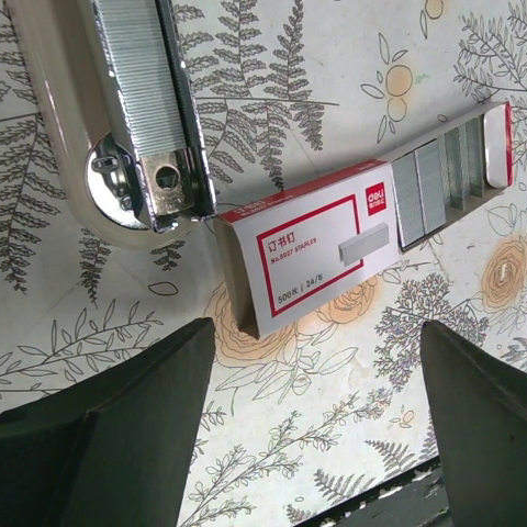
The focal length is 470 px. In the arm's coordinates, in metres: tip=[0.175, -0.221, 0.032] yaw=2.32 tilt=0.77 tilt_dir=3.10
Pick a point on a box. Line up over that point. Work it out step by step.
Box: at (307, 240)
Going straight down, the gripper lands at: (307, 320)
Error right in the image ≈ 0.001 m
Error up in the image ≈ 0.026 m
Image right, in the arm's axes = (cos(yaw), sin(yaw)) = (cos(2.32), sin(2.32)) = (-0.681, 0.732)
Image up, in the arm's axes = (-sin(yaw), cos(yaw)) = (-0.732, -0.681)
Move = error right × image right + error up × image up = 0.001 × (-0.681, 0.732) + 0.026 × (-0.732, -0.681) = (-0.020, -0.017) m
New position = tip + move = (0.175, -0.221) + (-0.020, -0.017) = (0.155, -0.238) m
Length of the move = √((-0.020)² + (-0.017)²) = 0.026 m
Lined up before moving (within 0.02 m)? 0.026 ≥ 0.02, so no
